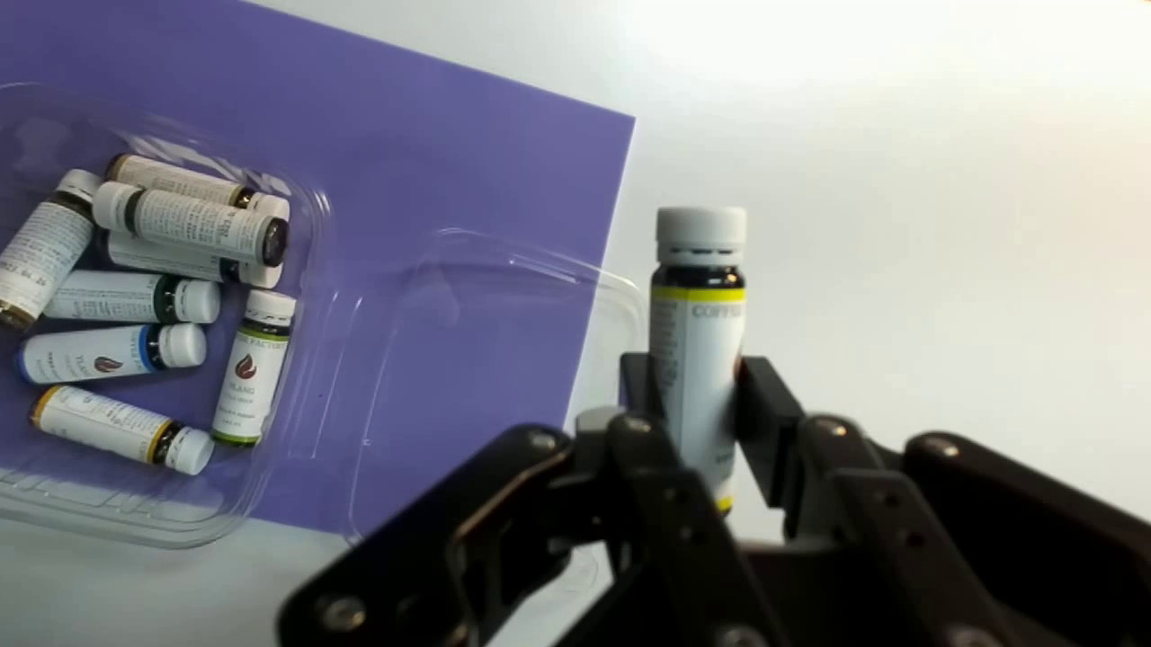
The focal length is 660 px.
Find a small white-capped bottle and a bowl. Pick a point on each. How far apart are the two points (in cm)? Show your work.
Small white-capped bottle: pixel (697, 314), depth ≈ 15.3 cm
Bowl: pixel (306, 242), depth ≈ 34.5 cm
Gap across the image ≈ 17.5 cm
Depth gap = 34.5 - 15.3 = 19.2 cm
Distance = √(gap across the image² + depth gap²) = √(17.5² + 19.2²) = 26.0 cm
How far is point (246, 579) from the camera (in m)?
0.356
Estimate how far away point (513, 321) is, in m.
0.363
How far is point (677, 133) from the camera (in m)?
0.365
